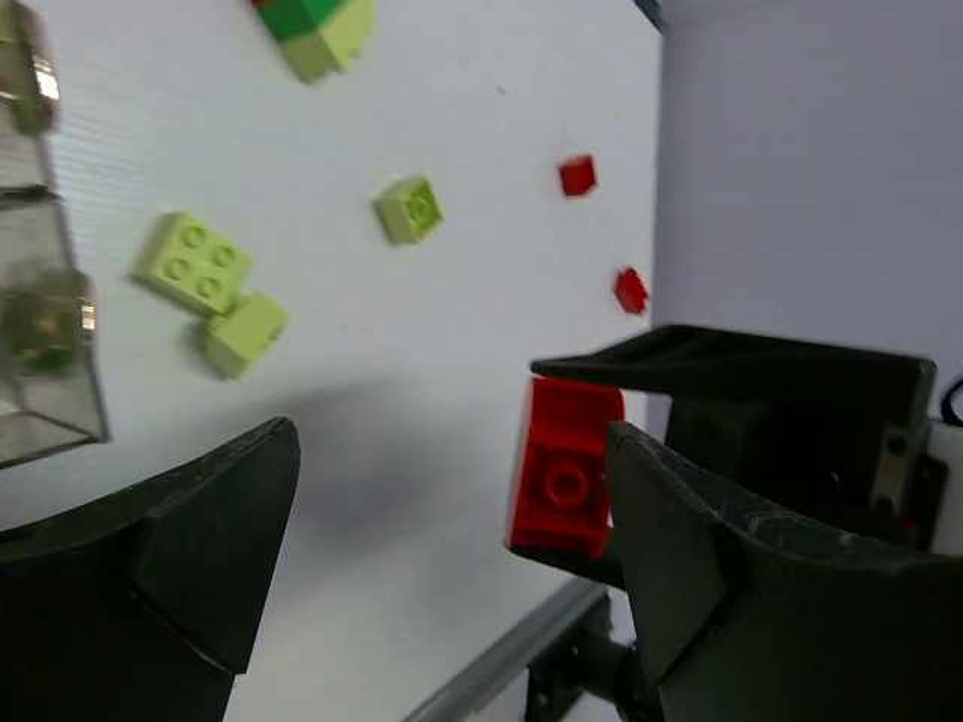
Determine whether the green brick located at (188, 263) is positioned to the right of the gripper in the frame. nope
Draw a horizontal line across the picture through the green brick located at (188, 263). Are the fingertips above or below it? below
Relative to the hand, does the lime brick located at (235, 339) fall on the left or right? left
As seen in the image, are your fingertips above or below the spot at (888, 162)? below
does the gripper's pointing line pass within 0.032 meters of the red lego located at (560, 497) nope
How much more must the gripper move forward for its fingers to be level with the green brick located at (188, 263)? 0.112 meters
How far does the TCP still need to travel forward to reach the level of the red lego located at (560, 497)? 0.010 meters
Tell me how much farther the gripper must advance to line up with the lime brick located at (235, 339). 0.095 meters
